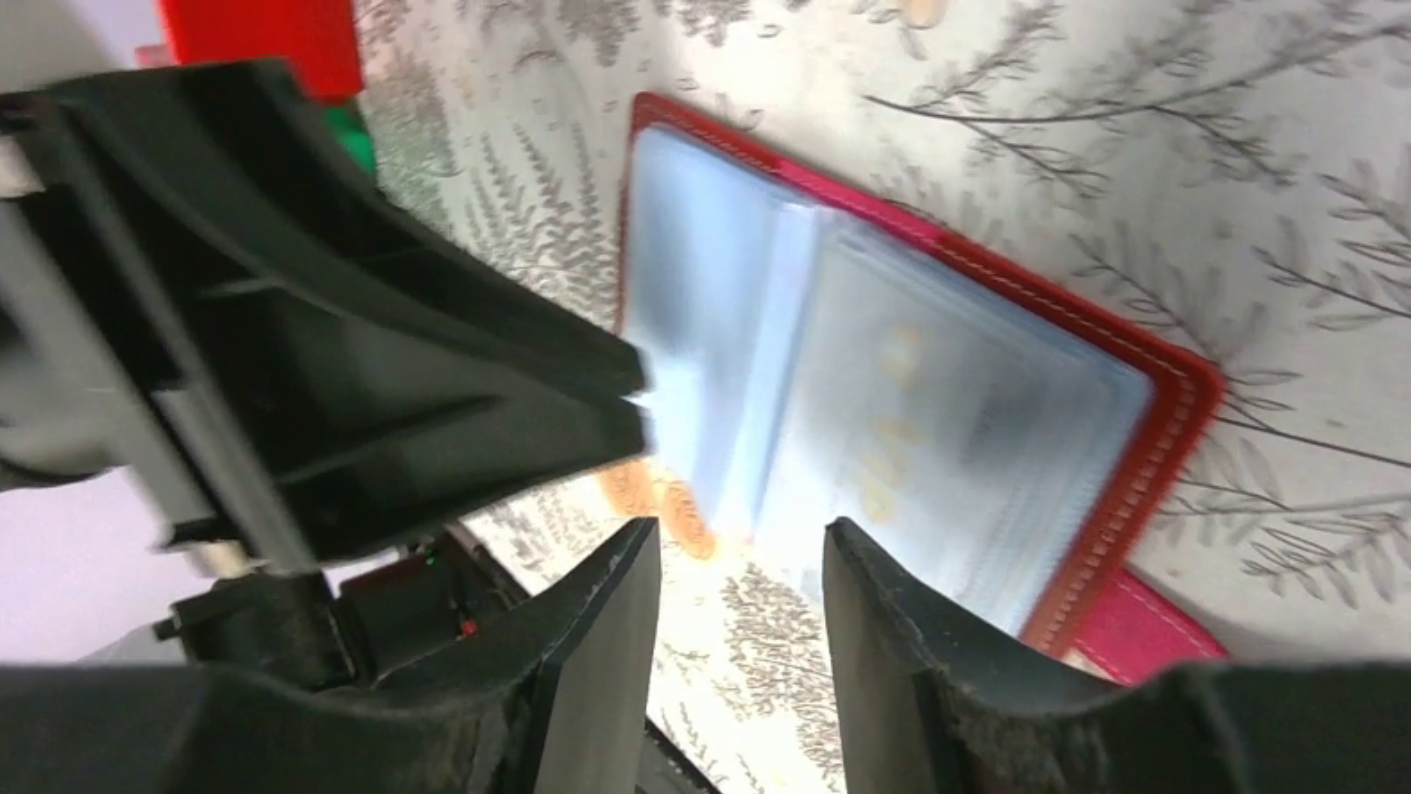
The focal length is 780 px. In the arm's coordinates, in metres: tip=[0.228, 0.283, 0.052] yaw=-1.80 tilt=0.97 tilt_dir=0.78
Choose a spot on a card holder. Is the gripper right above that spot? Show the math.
Card holder: at (896, 386)
Spot straight below the gripper: (876, 475)
Error right in the picture ≈ 0.003 m
Error up in the picture ≈ 0.021 m
Picture right, in the arm's axes = (cos(yaw), sin(yaw)) = (cos(-1.80), sin(-1.80)) = (-0.227, -0.974)
Picture up, in the arm's axes = (-sin(yaw), cos(yaw)) = (0.974, -0.227)
Move = error right × picture right + error up × picture up = 0.003 × (-0.227, -0.974) + 0.021 × (0.974, -0.227) = (0.020, -0.008) m
Goal = tip + move = (0.228, 0.283) + (0.020, -0.008) = (0.248, 0.275) m
Distance to move = √(0.020² + (-0.008)²) = 0.022 m
Lined up (within 0.02 m)? 0.022 ≥ 0.02, so no
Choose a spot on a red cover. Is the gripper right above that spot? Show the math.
Red cover: at (1186, 380)
Spot straight below the gripper: (876, 475)
Error right in the picture ≈ 0.055 m
Error up in the picture ≈ 0.036 m
Picture right, in the arm's axes = (cos(yaw), sin(yaw)) = (cos(-1.80), sin(-1.80)) = (-0.227, -0.974)
Picture up, in the arm's axes = (-sin(yaw), cos(yaw)) = (0.974, -0.227)
Move = error right × picture right + error up × picture up = 0.055 × (-0.227, -0.974) + 0.036 × (0.974, -0.227) = (0.023, -0.062) m
Goal = tip + move = (0.228, 0.283) + (0.023, -0.062) = (0.251, 0.221) m
Distance to move = √(0.023² + (-0.062)²) = 0.066 m
Lined up (within 0.02 m)? 0.066 ≥ 0.02, so no
